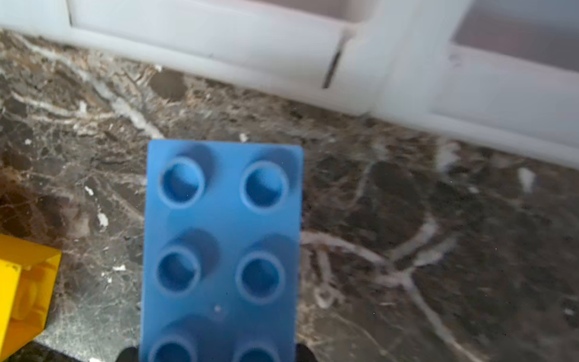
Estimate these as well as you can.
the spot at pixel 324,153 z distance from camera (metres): 0.168
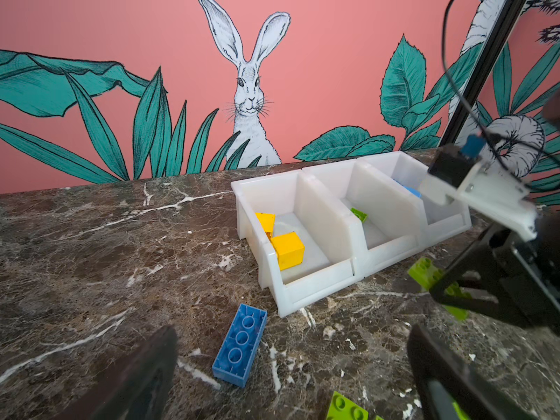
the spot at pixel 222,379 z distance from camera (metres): 0.236
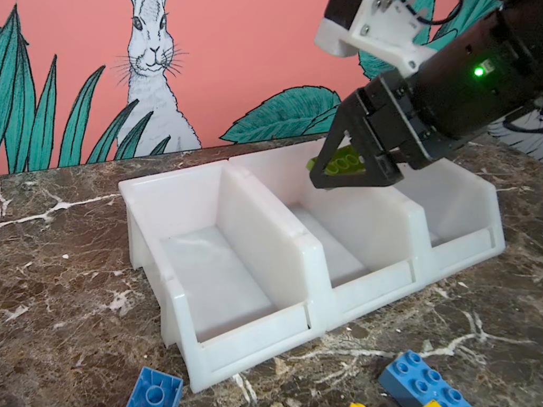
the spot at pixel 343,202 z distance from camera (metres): 0.422
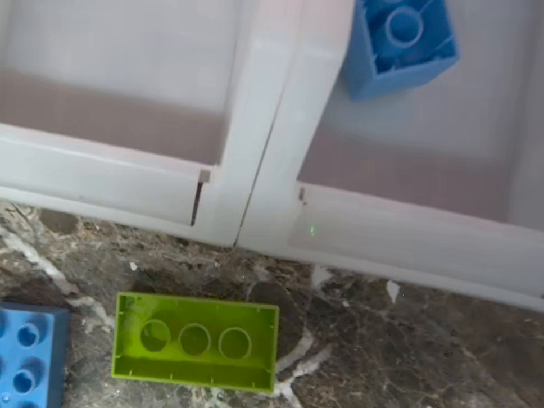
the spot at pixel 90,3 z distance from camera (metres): 0.159
